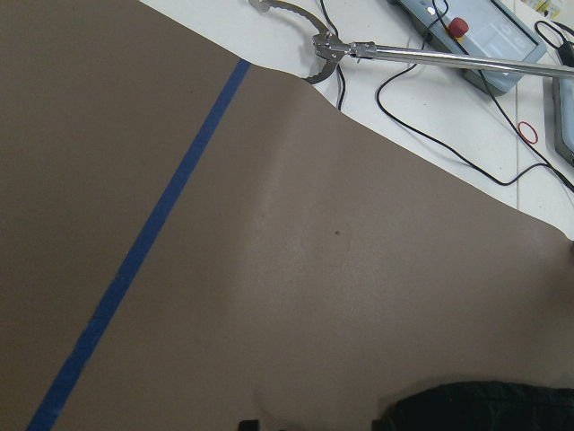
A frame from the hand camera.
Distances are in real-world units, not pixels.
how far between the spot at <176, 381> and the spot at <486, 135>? 57.4 cm.
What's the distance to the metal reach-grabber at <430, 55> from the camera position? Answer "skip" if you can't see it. 58.0 cm.
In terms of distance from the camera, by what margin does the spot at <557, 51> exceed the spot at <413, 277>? 51.4 cm.
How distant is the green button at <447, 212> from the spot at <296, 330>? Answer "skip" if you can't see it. skip
